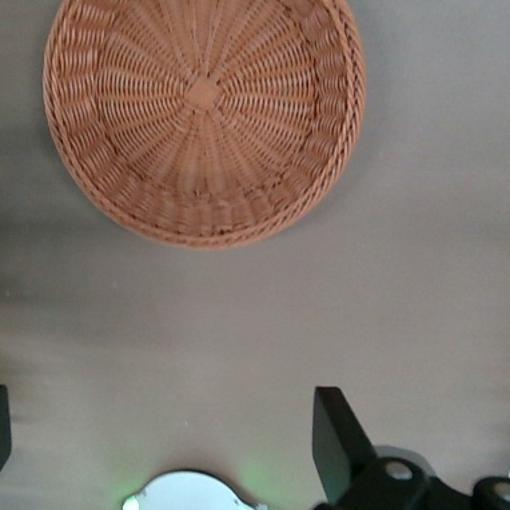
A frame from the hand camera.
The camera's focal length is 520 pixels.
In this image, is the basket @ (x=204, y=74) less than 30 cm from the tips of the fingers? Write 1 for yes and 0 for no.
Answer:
0
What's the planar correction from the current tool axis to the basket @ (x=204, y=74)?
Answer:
right by 1.5 cm / up by 14.3 cm
